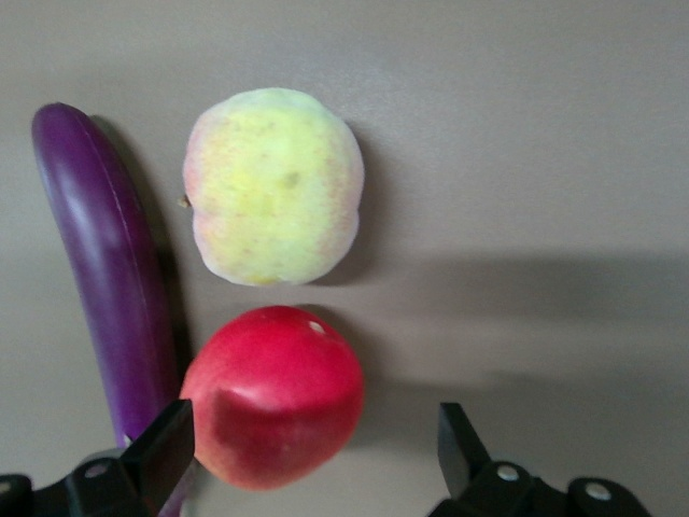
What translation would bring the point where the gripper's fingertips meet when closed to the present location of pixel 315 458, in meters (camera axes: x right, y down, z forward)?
(-0.002, 0.020, 0.003)

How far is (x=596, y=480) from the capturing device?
9.8 cm

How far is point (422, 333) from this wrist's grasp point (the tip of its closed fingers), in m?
0.068

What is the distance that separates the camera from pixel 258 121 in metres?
0.142

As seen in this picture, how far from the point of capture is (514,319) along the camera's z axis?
0.195 m

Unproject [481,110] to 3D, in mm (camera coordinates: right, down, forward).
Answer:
(60, -67, 186)

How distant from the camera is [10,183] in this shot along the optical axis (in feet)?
0.831

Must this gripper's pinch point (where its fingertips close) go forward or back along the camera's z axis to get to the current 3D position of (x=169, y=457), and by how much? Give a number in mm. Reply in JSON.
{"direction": "back", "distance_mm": 35}

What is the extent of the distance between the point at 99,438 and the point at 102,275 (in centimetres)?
12.8

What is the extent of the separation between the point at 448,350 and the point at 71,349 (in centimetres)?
23.0

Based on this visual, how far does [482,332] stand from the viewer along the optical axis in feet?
0.653

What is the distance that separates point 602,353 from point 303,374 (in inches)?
5.35

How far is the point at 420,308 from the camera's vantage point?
205 millimetres

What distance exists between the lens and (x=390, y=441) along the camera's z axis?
218mm

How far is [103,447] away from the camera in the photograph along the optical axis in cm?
26.5

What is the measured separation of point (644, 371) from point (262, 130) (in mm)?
192

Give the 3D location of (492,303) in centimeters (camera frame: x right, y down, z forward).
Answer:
(6.9, 2.0, 19.6)

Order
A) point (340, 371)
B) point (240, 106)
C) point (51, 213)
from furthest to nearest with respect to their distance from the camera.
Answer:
point (51, 213)
point (340, 371)
point (240, 106)

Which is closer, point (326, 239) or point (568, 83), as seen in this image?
point (326, 239)

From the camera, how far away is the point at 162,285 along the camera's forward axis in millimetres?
224

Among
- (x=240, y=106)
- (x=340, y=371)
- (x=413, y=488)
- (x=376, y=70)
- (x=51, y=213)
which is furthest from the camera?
(x=51, y=213)

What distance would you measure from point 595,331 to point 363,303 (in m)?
0.108

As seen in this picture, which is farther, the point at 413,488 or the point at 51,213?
the point at 51,213

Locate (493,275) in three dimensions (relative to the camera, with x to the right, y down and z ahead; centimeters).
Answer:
(6.8, 0.7, 19.5)

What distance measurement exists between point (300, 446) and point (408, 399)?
0.072m

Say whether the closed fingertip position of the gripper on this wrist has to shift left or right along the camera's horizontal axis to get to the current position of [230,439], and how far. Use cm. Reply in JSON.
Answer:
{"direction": "left", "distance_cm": 3.3}

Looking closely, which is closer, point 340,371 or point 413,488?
point 340,371
